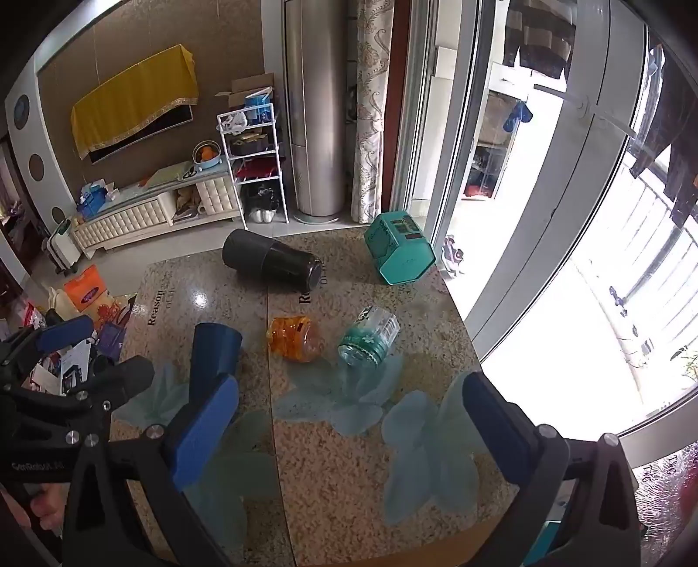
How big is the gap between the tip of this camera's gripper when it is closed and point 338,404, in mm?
253

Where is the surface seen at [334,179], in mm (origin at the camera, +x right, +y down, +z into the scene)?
(-108, -754, 1616)

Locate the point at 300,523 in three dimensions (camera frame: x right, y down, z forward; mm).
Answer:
(-66, 292, 247)

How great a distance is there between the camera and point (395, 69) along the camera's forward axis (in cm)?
101.5

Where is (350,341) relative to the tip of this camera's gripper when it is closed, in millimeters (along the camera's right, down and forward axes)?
(-2, 22, 218)

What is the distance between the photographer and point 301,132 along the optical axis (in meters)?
1.33

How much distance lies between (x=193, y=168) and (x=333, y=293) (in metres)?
1.78

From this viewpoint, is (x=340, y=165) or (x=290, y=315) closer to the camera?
(x=290, y=315)

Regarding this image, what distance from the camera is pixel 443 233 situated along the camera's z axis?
122.0cm

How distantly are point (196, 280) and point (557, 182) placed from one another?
32.57 inches

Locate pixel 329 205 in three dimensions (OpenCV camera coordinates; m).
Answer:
(-0.148, -0.615, 1.737)

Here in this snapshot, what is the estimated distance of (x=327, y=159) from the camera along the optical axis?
58.40 inches

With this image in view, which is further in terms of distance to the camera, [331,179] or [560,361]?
[331,179]

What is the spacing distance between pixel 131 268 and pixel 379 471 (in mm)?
2223

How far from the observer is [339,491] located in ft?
0.92

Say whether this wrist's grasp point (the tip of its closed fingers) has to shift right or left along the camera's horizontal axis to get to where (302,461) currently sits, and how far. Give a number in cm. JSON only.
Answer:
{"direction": "left", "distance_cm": 6.6}

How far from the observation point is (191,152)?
1.53 meters

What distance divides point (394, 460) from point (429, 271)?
34.9 centimetres

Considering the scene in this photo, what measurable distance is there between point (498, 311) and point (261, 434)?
76.6cm

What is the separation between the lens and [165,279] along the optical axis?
0.49 metres

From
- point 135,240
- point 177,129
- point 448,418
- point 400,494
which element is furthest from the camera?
point 135,240

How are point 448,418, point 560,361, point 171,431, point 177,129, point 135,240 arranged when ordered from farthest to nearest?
1. point 135,240
2. point 177,129
3. point 560,361
4. point 448,418
5. point 171,431

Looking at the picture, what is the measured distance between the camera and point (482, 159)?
1571 mm

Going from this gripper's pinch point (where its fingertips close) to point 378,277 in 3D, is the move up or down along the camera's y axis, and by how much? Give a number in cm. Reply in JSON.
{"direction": "up", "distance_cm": 7.2}

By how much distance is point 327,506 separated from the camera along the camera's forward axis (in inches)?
10.44

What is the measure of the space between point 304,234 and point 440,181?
29.88 inches

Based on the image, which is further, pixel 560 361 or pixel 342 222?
pixel 342 222
